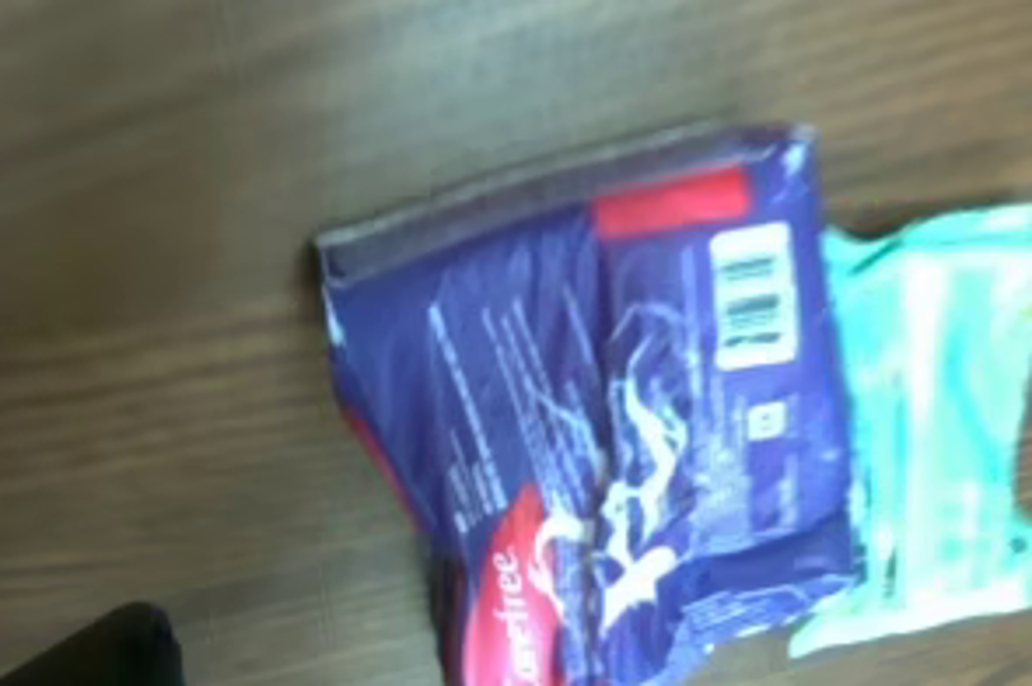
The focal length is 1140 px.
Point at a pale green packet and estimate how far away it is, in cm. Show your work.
Location: (946, 285)
Opposite edges: (919, 225), (930, 624)
Apparent size = √((930 − 919)² + (624 − 225)²) = 399 px
Actual size ≈ 11.6 cm
Distance from the camera = focal length × actual size / apparent size = 1140 × 11.6 / 399 = 33.1 cm
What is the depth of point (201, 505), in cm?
29.5
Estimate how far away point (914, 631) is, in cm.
35.7
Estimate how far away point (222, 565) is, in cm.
29.9
